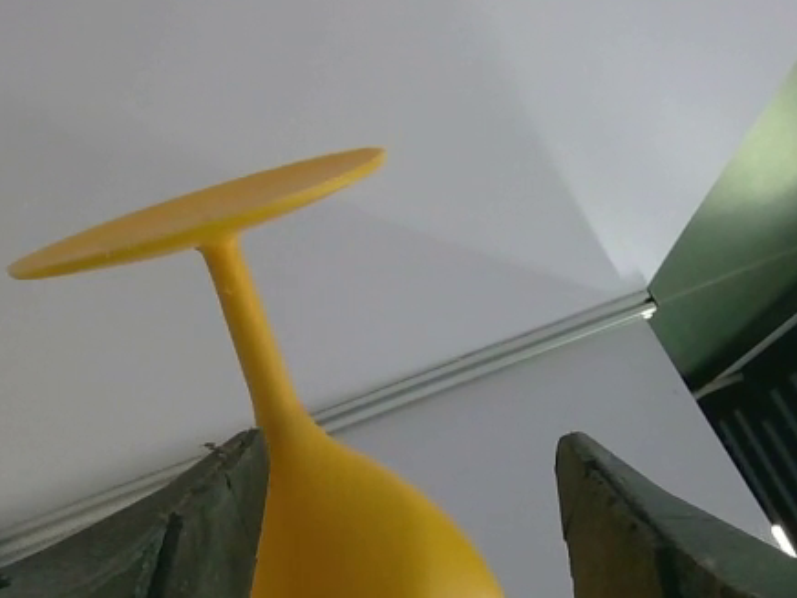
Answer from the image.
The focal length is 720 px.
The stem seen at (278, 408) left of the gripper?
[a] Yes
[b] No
[a] Yes
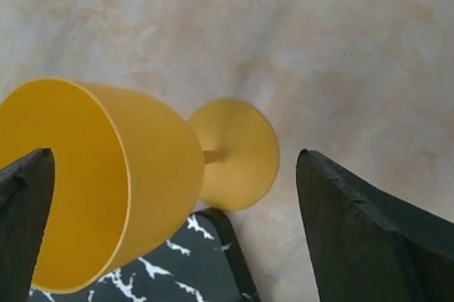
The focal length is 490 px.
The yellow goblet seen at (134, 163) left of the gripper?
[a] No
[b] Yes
[b] Yes
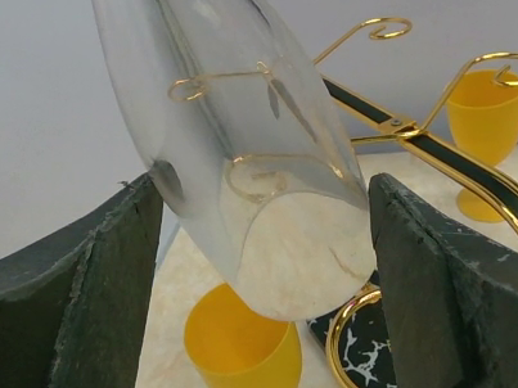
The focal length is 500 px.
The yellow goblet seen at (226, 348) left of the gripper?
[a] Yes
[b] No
[a] Yes
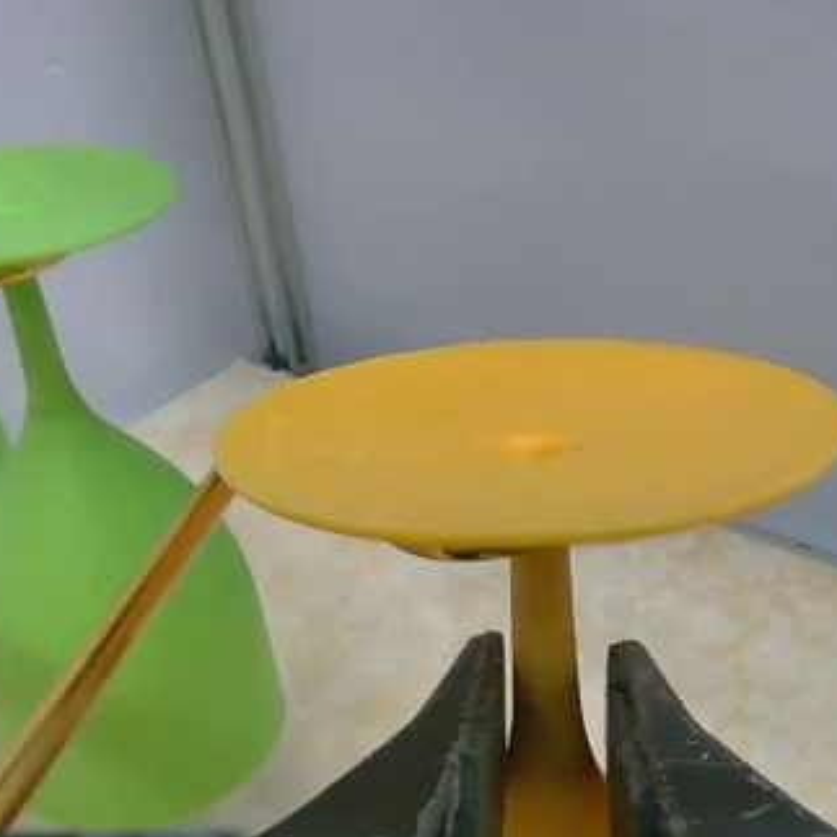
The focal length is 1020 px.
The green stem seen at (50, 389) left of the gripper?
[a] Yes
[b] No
[a] Yes
